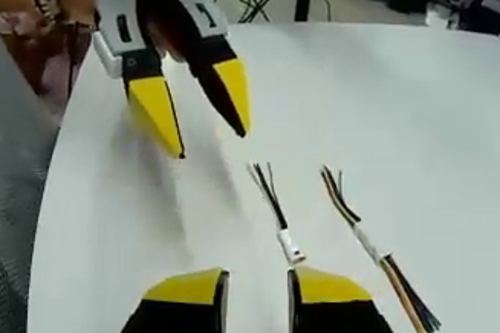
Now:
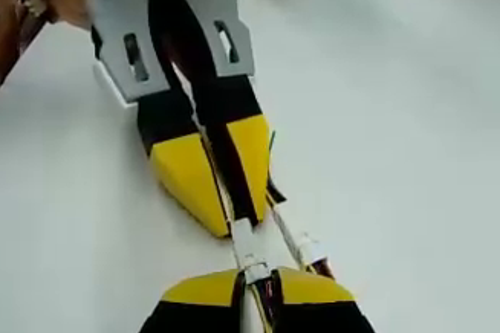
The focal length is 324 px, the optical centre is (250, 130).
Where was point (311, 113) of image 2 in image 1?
[353, 153]
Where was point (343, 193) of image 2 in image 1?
[382, 210]
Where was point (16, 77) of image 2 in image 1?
[78, 95]
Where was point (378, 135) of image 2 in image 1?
[400, 171]
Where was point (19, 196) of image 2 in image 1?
[131, 209]
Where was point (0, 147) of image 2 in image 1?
[90, 164]
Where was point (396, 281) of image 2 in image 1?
[420, 264]
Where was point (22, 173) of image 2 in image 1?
[126, 189]
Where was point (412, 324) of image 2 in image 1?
[432, 289]
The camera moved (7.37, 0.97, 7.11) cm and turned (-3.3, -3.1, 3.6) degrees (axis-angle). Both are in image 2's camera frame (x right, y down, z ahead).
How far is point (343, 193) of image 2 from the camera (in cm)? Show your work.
Same point in image 1: (382, 210)
Lens distortion: too large to triangulate
Depth ≈ 16.7 cm
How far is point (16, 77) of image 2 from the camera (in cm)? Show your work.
Same point in image 1: (78, 95)
Lens distortion: too large to triangulate
Depth ≈ 29.9 cm
